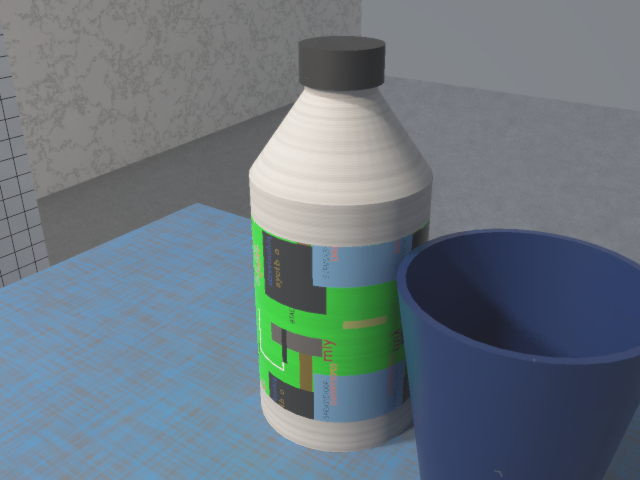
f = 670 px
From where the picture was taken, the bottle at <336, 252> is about 23 centimeters away.
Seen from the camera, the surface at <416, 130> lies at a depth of 384 centimeters.
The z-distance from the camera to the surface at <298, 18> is 427 centimeters.
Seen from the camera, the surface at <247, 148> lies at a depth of 356 centimeters.
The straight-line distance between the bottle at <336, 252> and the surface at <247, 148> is 339 centimeters.
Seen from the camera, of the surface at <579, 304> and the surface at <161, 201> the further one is the surface at <161, 201>.
